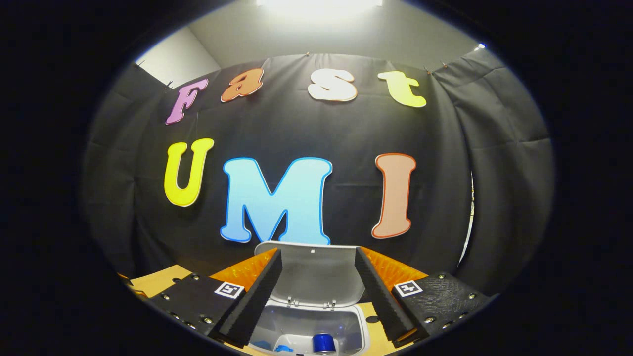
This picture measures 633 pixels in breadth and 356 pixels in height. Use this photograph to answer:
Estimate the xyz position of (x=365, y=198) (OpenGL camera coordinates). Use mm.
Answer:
(135, -46, -422)

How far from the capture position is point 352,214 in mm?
419

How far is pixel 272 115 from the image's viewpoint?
46.9 cm

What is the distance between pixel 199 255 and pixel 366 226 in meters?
0.655

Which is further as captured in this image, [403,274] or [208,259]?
[208,259]

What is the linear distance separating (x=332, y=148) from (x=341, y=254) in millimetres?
329

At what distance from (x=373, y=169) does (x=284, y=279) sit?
0.379 m

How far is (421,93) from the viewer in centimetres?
45.1

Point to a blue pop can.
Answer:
[324, 343]

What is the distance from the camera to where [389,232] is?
1.378 ft

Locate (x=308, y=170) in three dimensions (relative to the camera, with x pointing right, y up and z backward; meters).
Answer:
(-0.022, 0.039, -0.424)

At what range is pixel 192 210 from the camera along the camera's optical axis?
0.445 meters

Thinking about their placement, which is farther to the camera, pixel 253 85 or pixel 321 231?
pixel 253 85

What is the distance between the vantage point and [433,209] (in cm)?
42.0

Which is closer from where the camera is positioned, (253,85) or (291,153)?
(291,153)

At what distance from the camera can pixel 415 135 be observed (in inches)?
17.30

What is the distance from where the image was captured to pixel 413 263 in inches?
16.42

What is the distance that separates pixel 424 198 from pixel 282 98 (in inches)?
24.56
